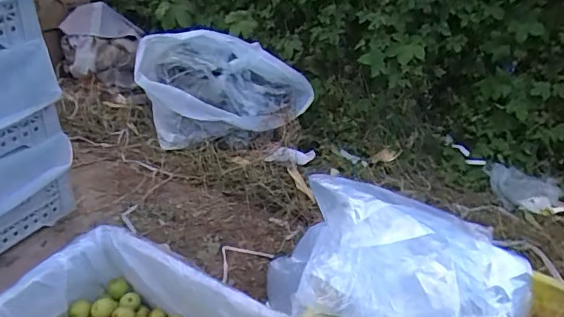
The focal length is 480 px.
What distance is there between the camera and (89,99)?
5.905ft

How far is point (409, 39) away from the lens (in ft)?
5.858

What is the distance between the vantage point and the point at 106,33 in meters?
1.896

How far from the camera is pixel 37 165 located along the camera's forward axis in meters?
1.154

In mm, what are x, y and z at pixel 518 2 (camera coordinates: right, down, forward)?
(825, -543, 1675)

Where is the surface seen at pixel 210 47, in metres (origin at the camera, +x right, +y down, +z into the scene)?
(-0.252, -0.388, 1.684)

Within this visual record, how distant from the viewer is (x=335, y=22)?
1828 mm

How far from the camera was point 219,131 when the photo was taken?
1603mm

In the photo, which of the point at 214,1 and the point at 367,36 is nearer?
the point at 367,36

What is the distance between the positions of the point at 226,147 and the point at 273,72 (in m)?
0.353

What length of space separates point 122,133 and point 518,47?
145.0 centimetres

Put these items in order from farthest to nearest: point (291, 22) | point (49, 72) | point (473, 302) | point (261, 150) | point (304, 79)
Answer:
1. point (291, 22)
2. point (304, 79)
3. point (261, 150)
4. point (49, 72)
5. point (473, 302)

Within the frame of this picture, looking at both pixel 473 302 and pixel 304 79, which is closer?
pixel 473 302

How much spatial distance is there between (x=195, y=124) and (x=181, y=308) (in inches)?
32.90

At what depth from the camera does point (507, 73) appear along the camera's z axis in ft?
5.884

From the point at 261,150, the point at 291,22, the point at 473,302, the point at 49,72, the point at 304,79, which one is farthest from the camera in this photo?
the point at 291,22

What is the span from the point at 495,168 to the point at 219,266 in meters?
1.029

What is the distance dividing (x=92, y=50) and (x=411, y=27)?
4.082 ft

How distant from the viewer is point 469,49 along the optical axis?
5.980 feet

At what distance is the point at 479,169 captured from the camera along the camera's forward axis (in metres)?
1.736

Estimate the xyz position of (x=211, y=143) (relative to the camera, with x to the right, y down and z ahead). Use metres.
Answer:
(-0.228, -0.048, 1.568)

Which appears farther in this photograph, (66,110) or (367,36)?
(367,36)

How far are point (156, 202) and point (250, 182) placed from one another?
0.916ft
